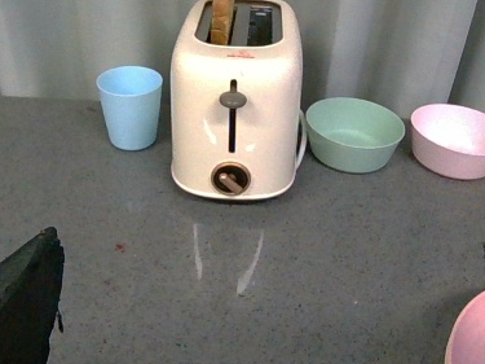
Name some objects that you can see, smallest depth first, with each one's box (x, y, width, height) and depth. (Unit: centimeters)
1. blue cup: [96, 66, 67, 84], 58.2 cm
2. green bowl: [307, 97, 98, 77], 67.7 cm

